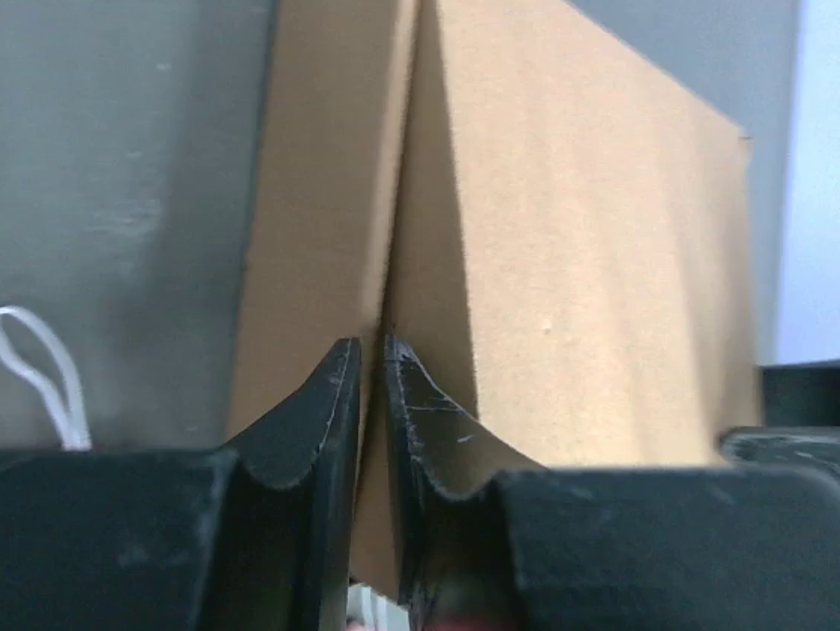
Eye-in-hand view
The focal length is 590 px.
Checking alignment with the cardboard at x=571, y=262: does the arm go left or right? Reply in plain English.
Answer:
With the gripper as reference, the cardboard at x=571, y=262 sits to the right.
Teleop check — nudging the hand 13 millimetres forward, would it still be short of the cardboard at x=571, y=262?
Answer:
Yep.
